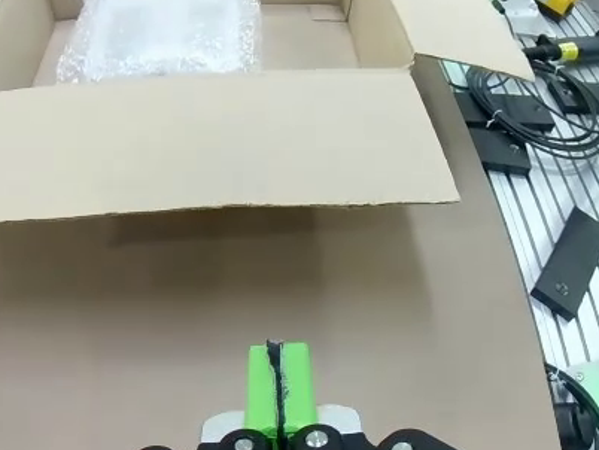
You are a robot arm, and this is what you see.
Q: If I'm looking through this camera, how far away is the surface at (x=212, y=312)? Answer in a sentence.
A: Its depth is about 37.7 centimeters.
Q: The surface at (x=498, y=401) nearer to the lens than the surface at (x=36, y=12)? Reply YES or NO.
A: YES.
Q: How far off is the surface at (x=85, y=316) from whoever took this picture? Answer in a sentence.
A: The camera is 36.5 centimeters from the surface at (x=85, y=316).
